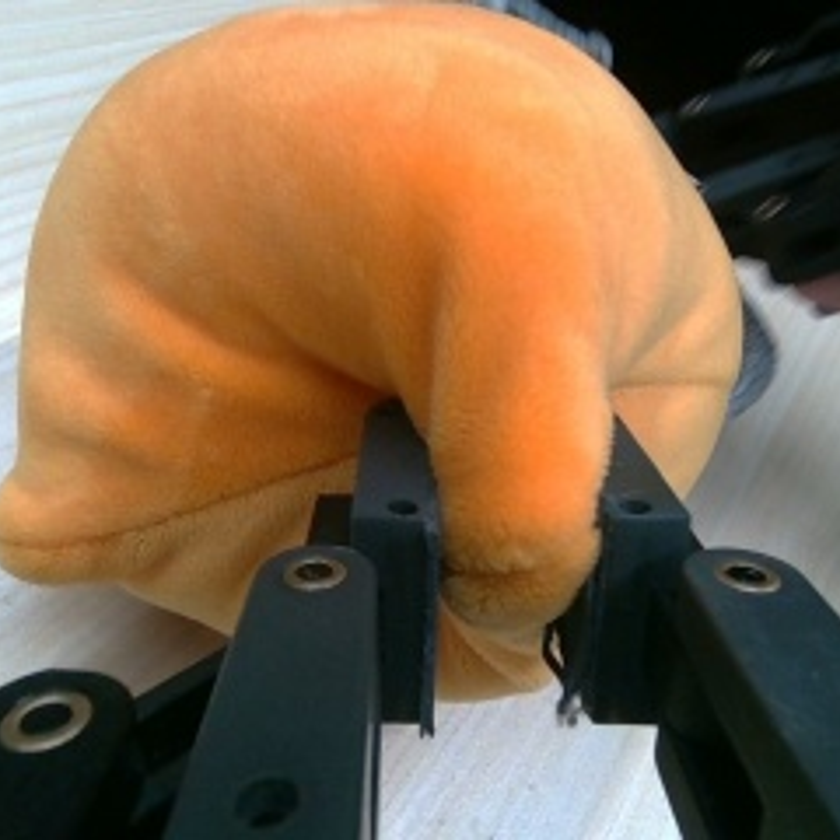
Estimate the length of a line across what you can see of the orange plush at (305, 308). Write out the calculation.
True size ≈ 10.4 cm
Edges: (35, 230), (720, 429)
Size in the image = √((720 - 35)² + (429 - 230)²) = 713 px
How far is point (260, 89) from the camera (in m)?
0.082
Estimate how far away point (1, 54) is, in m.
0.248
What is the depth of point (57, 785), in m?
0.052
